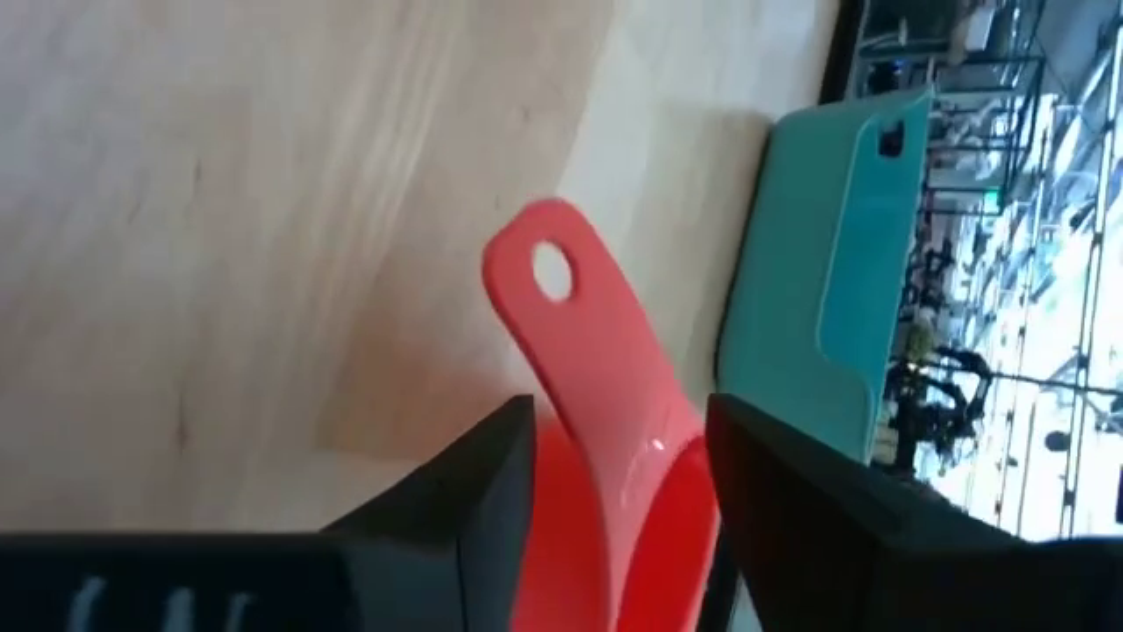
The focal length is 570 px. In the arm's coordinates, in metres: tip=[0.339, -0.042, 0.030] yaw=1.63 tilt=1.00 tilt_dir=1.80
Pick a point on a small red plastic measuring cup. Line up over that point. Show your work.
Small red plastic measuring cup: pixel (625, 508)
Going straight down, the gripper lands at: (618, 415)
Offset right in the image ≈ -0.002 m
Offset up in the image ≈ -0.018 m
Image right, in the arm's axes = (cos(yaw), sin(yaw)) = (cos(1.63), sin(1.63)) = (-0.059, 0.998)
Image up, in the arm's axes = (-sin(yaw), cos(yaw)) = (-0.998, -0.059)
Move = offset right * image right + offset up * image up = -0.002 * (-0.059, 0.998) + (-0.018) * (-0.998, -0.059) = (0.018, -0.001) m
New position = tip + move = (0.339, -0.042) + (0.018, -0.001) = (0.357, -0.043) m
Distance to move = sqrt(0.018^2 + (-0.001)^2) = 0.018 m
Lined up already (within 0.02 m)? 0.018 < 0.02, so yes
